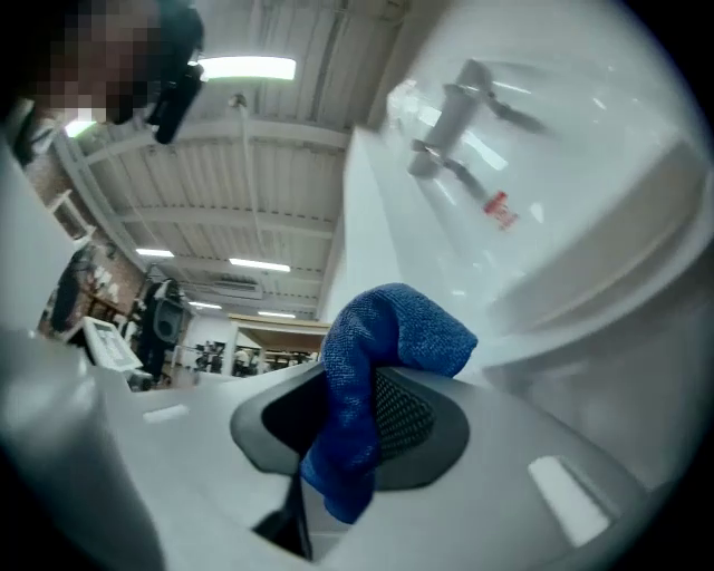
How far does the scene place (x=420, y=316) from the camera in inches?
3.60

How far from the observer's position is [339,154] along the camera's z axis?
6.278 ft

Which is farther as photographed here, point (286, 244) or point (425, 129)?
point (286, 244)

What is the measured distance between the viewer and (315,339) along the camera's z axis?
48.25 inches

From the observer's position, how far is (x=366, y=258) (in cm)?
68.6

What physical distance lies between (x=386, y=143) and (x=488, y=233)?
1.405 m

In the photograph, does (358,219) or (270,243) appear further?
(270,243)

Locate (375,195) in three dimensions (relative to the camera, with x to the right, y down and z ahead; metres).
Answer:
(0.082, -0.349, 0.638)

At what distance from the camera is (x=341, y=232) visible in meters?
2.568

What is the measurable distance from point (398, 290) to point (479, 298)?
0.129 m

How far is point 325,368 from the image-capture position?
0.088 metres

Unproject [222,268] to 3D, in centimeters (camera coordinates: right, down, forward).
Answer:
(-291.3, -30.6, 317.3)

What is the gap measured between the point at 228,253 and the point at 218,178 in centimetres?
167.9

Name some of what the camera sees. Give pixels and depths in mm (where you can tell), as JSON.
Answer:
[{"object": "cloth", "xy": [350, 385], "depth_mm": 86}, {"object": "taps", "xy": [453, 110]}]

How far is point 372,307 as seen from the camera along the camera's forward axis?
0.098m

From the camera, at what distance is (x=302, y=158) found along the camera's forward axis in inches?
75.67

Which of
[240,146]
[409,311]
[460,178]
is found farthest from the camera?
[240,146]

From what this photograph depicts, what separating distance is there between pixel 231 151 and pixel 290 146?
80.8cm
